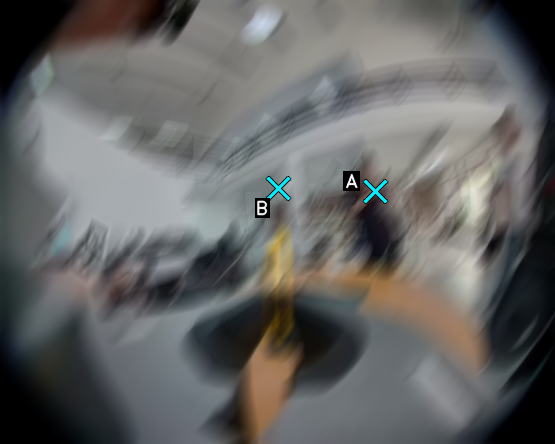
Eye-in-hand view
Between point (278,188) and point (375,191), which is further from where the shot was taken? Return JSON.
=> {"estimate": "point (278,188)"}
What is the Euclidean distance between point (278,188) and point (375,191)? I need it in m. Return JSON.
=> {"estimate_m": 4.32}
